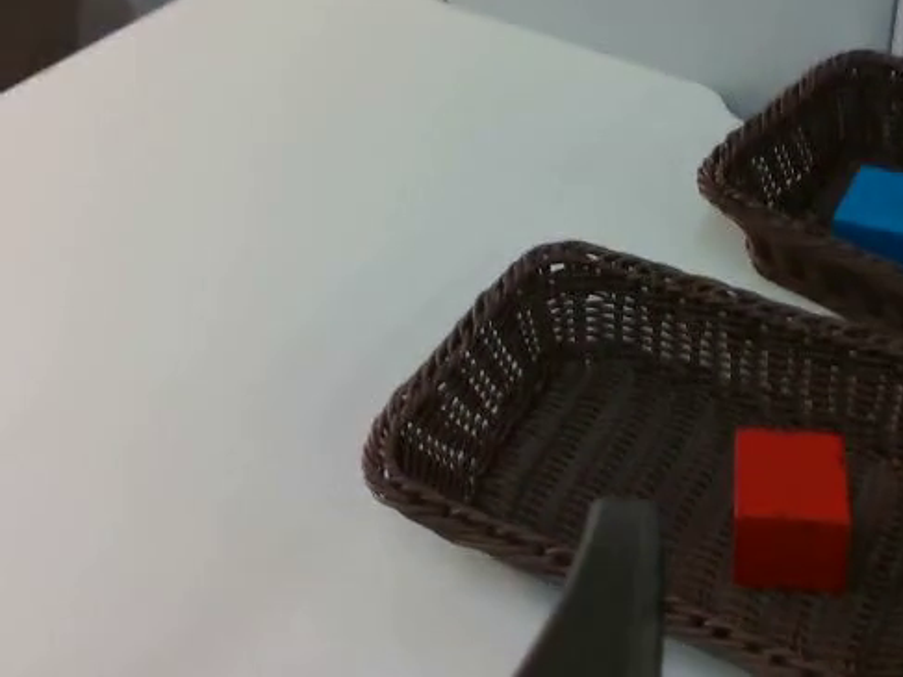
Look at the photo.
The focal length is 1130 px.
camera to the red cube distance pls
48.4 centimeters.
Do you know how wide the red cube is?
4.9 centimeters.
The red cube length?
7.0 centimeters.
